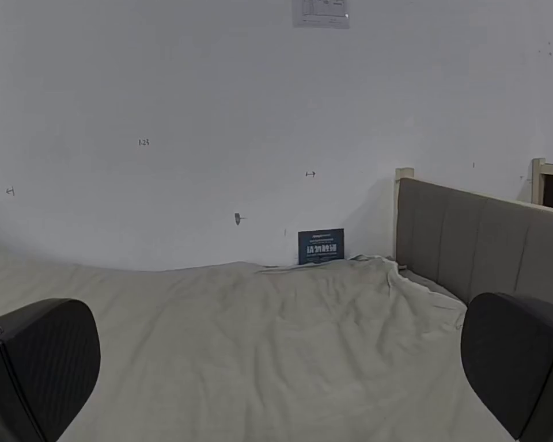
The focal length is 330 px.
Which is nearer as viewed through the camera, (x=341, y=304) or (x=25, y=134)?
(x=341, y=304)

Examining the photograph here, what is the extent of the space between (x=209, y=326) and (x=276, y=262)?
0.492 meters

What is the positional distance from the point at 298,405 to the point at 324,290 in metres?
0.463

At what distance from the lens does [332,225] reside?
123.2cm

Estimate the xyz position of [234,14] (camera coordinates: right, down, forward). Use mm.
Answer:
(-162, -738, 1009)

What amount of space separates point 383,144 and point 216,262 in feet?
2.523

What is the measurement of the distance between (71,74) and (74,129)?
0.213m

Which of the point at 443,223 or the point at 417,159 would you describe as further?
the point at 417,159

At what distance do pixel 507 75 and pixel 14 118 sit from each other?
7.158 feet

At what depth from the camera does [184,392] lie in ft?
1.822

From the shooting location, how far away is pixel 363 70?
1.102 meters

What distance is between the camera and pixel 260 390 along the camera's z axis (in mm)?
570

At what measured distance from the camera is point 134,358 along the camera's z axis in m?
0.636

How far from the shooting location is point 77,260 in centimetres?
117.4

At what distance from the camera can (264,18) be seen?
1023 millimetres

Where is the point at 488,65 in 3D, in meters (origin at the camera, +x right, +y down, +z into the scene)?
(0.956, -0.636, 1.138)

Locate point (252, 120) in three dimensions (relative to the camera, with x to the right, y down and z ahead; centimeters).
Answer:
(-8.6, -35.2, 111.3)

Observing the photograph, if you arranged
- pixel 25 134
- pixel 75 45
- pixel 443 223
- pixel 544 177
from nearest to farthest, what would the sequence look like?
1. pixel 443 223
2. pixel 75 45
3. pixel 25 134
4. pixel 544 177

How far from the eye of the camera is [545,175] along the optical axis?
48.96 inches

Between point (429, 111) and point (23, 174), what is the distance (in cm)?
167.2

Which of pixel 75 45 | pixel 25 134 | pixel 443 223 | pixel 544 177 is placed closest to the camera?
pixel 443 223

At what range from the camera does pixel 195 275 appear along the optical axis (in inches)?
43.48

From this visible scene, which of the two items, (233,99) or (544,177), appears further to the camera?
(544,177)
